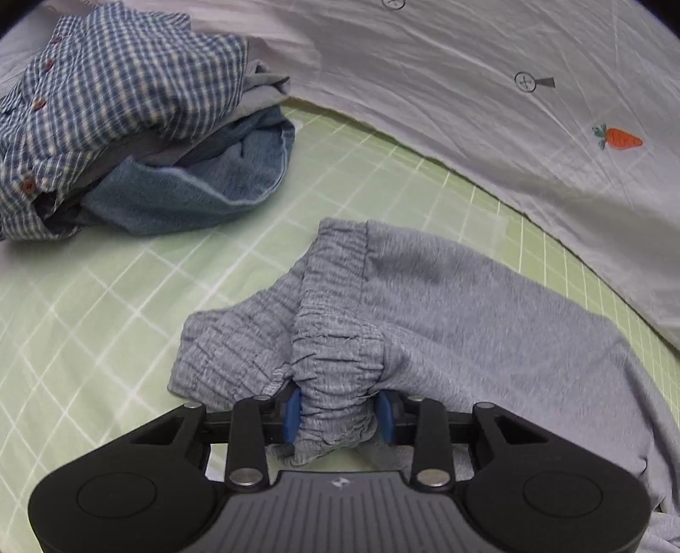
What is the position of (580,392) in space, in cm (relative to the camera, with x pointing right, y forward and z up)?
(23.7, 23.8, -8.1)

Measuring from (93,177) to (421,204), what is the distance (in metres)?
0.324

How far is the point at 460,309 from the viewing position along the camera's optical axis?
0.234 m

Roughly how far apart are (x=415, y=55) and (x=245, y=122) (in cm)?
23.3

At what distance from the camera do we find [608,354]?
26.3 centimetres

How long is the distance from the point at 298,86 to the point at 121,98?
303 millimetres

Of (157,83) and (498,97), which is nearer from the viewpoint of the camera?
(157,83)

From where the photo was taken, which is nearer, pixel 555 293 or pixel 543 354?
pixel 543 354

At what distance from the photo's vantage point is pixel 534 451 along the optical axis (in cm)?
6.2

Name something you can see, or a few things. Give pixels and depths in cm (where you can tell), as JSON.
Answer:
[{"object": "little carrot", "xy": [621, 138]}, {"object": "grey pants", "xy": [467, 306], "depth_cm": 23.7}, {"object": "blue checked shirt", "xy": [106, 98], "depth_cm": 14.3}, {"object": "pale sheet", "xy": [467, 84], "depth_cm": 30.2}, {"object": "green sheet", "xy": [85, 323], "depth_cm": 18.5}]

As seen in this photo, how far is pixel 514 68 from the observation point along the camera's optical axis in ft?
0.839

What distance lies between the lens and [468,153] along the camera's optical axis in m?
0.361

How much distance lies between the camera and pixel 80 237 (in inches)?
8.57

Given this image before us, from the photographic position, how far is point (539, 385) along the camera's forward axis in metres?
0.223

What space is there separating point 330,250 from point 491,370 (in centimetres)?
14.8

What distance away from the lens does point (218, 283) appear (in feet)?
0.740

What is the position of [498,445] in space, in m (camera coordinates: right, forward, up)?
(0.041, 0.069, -0.035)

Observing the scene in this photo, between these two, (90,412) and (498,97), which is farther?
(498,97)
